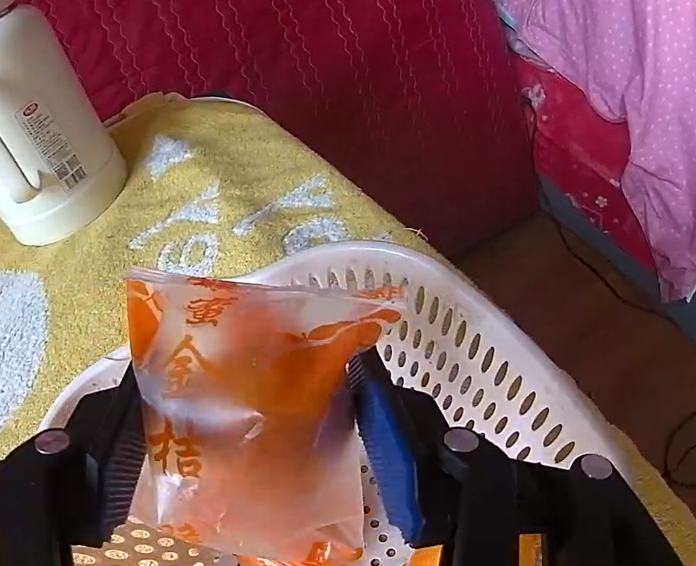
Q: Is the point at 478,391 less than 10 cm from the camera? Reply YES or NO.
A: NO
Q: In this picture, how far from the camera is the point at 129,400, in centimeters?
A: 9.0 cm
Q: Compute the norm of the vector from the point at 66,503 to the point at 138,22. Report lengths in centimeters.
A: 84.6 cm
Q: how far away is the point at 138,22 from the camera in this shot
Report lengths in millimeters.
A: 674 mm
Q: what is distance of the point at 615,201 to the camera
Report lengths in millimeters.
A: 902 mm
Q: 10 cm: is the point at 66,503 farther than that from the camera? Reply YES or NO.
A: NO
